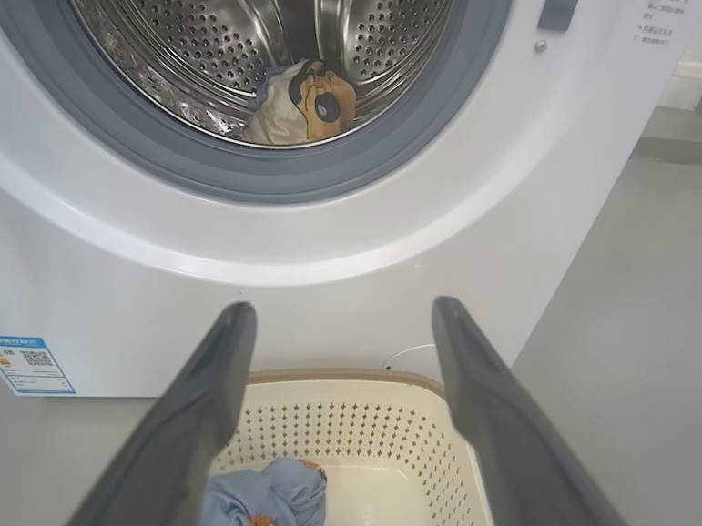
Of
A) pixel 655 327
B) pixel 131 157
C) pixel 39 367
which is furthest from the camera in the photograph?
pixel 655 327

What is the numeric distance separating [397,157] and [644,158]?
3.602 feet

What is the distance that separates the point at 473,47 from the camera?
281 mm

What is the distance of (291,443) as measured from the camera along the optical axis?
471mm

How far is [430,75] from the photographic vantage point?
0.307 m

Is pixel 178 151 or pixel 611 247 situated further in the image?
pixel 611 247

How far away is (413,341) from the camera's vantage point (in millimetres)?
466

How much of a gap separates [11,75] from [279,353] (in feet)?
1.048

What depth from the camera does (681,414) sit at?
587 mm

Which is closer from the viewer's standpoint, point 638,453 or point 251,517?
point 251,517

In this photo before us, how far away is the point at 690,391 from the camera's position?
2.025 ft

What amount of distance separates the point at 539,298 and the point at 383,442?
220 mm

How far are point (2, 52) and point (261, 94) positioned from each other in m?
0.269

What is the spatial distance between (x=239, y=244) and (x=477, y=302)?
228 mm

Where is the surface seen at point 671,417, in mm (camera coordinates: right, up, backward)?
(420, -203, -583)

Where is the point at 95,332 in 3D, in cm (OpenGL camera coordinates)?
(-23.9, -6.5, -41.7)

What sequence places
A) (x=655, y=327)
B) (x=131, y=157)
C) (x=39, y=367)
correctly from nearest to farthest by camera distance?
(x=131, y=157) < (x=39, y=367) < (x=655, y=327)

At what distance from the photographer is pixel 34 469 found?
0.458 metres

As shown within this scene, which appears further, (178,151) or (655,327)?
(655,327)

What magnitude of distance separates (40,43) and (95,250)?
155mm

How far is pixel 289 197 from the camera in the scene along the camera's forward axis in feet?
1.156

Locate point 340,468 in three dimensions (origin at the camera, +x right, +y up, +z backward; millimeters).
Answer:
(-12, -219, -490)

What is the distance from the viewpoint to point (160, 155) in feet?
1.053
